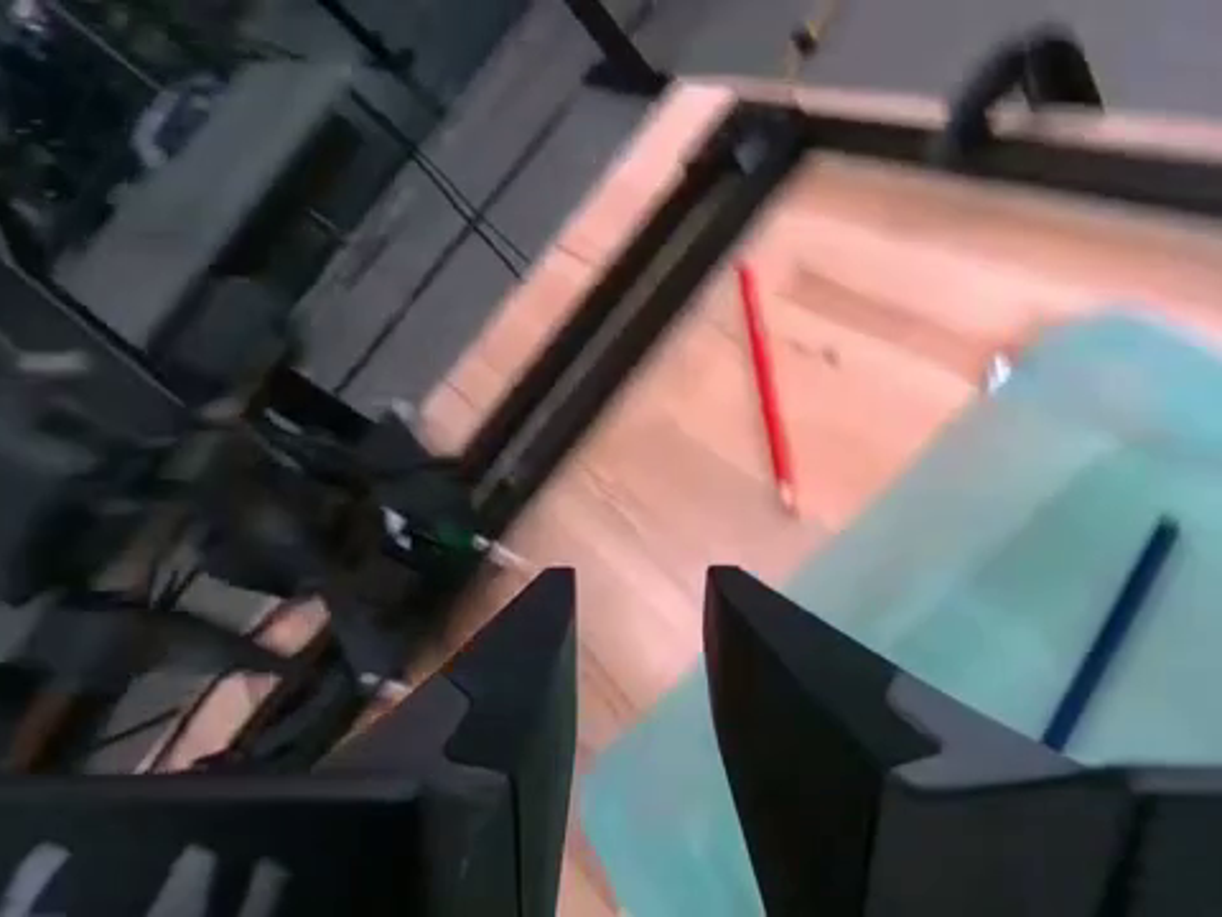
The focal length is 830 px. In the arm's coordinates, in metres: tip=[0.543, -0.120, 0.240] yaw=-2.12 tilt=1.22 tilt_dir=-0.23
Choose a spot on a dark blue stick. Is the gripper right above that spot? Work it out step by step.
Dark blue stick: at (1141, 582)
Spot straight below the gripper: below the image
Error right in the image ≈ 0.050 m
Error up in the image ≈ 0.102 m
Image right, in the arm's axes = (cos(yaw), sin(yaw)) = (cos(-2.12), sin(-2.12)) = (-0.522, -0.853)
Image up, in the arm's axes = (-sin(yaw), cos(yaw)) = (0.853, -0.522)
Move = error right * image right + error up * image up = 0.050 * (-0.522, -0.853) + 0.102 * (0.853, -0.522) = (0.061, -0.096) m
Goal = tip + move = (0.543, -0.120) + (0.061, -0.096) = (0.604, -0.216) m
Length of the move = sqrt(0.061^2 + (-0.096)^2) = 0.114 m
Lined up (within 0.02 m)? 0.114 >= 0.02, so no
